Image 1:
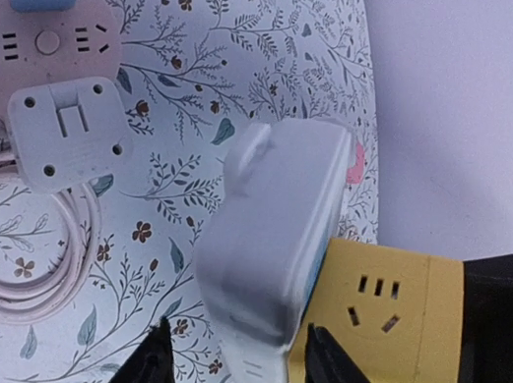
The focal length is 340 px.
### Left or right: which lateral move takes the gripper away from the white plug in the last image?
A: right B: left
A

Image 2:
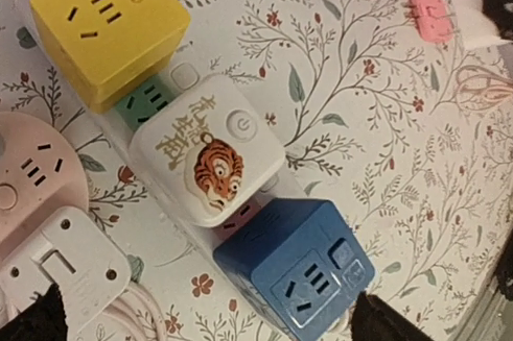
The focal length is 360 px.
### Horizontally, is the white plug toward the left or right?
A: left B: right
A

